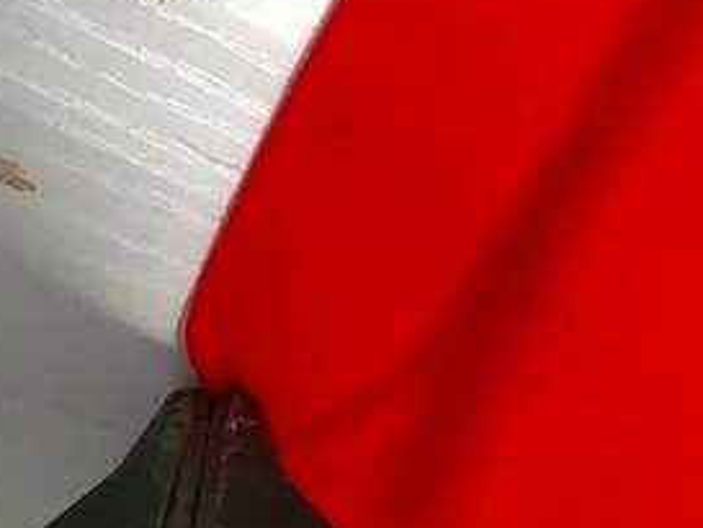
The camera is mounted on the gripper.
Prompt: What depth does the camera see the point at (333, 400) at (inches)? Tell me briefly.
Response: 5.8 inches from the camera.

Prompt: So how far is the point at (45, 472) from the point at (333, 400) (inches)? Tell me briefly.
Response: About 1.7 inches.

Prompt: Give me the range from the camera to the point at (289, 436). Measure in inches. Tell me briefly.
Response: 5.9 inches from the camera.

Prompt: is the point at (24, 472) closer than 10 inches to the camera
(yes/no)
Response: Yes.

